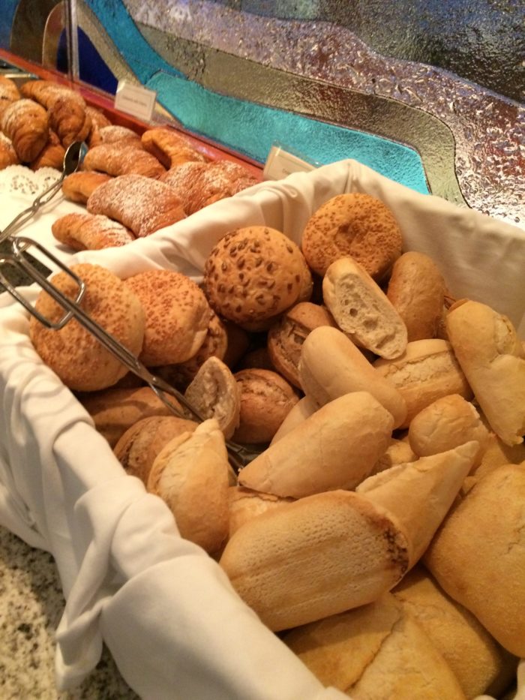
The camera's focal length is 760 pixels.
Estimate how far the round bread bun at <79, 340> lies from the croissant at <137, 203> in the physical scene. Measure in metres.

0.312

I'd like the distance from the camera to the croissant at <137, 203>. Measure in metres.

0.812

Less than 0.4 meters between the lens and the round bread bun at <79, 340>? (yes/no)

No.

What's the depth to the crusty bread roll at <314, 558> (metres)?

0.459

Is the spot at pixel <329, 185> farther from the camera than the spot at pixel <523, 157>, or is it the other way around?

spot at pixel <523, 157>

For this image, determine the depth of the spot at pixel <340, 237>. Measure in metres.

0.655

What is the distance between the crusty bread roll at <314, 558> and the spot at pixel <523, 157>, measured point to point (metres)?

0.559

